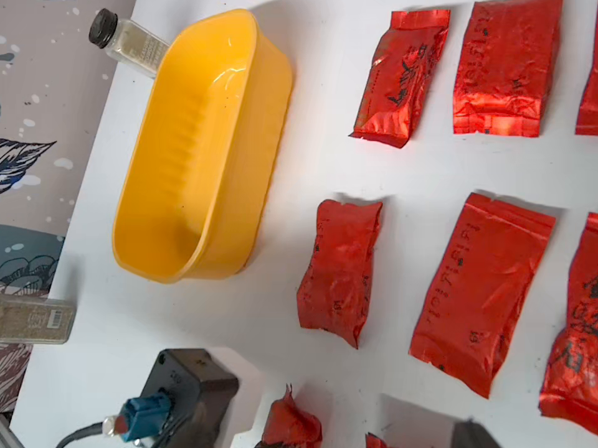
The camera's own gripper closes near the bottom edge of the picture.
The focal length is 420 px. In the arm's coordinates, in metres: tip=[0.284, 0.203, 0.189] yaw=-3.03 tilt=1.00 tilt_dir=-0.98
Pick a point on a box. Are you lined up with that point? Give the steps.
Box: at (200, 145)
Where the gripper would land, going straight down: (521, 408)
Offset right in the picture ≈ -0.313 m
Offset up in the picture ≈ 0.251 m
Picture right, in the arm's axes = (cos(yaw), sin(yaw)) = (cos(-3.03), sin(-3.03)) = (-0.994, -0.111)
Picture up, in the arm's axes = (-sin(yaw), cos(yaw)) = (0.111, -0.994)
Move = offset right × picture right + offset up × picture up = -0.313 × (-0.994, -0.111) + 0.251 × (0.111, -0.994) = (0.339, -0.215) m
Target = tip + move = (0.284, 0.203) + (0.339, -0.215) = (0.623, -0.012) m
Distance to move = √(0.339² + (-0.215)²) = 0.401 m
Lined up (within 0.02 m)? 0.401 ≥ 0.02, so no
